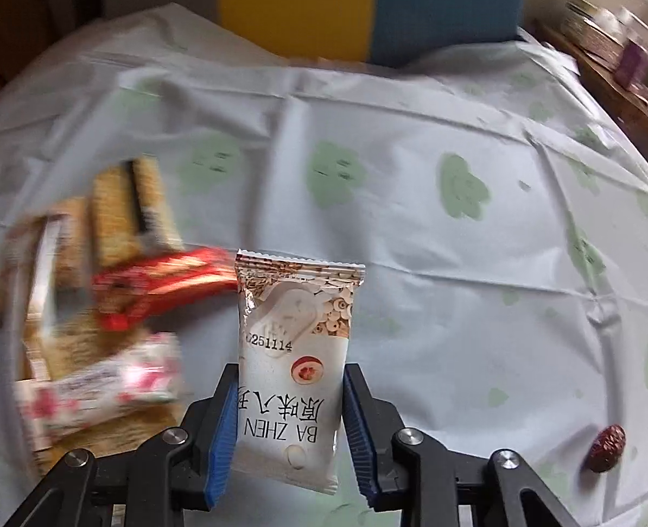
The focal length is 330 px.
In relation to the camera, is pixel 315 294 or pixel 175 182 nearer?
pixel 315 294

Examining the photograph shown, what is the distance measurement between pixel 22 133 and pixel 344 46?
0.694 meters

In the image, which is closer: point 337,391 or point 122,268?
point 337,391

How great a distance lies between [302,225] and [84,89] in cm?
36.6

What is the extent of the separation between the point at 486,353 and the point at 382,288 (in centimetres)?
7.1

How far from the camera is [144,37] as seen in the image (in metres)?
0.449

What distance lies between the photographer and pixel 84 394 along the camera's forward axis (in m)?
0.103

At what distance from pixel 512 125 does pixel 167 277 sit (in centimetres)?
34.4

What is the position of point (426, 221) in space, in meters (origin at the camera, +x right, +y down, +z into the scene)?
(0.068, -0.028, 0.211)

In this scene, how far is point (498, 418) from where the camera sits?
0.484ft

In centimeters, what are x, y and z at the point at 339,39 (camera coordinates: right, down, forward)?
(5.0, -53.5, 67.1)

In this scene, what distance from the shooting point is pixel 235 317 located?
0.167 metres

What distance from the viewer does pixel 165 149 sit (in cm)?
23.1

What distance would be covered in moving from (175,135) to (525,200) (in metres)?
0.289

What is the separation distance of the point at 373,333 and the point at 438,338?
0.037 m

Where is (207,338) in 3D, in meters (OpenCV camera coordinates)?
(-0.059, 0.038, 0.159)

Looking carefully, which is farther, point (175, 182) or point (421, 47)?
point (421, 47)

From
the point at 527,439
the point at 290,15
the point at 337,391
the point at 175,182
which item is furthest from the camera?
the point at 290,15

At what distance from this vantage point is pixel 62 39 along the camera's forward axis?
52.2 centimetres

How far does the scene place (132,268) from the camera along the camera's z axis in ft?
0.479

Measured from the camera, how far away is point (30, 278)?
12.9 cm

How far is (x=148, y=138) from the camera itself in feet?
0.779

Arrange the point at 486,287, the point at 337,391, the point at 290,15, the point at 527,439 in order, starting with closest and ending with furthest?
the point at 337,391
the point at 527,439
the point at 486,287
the point at 290,15
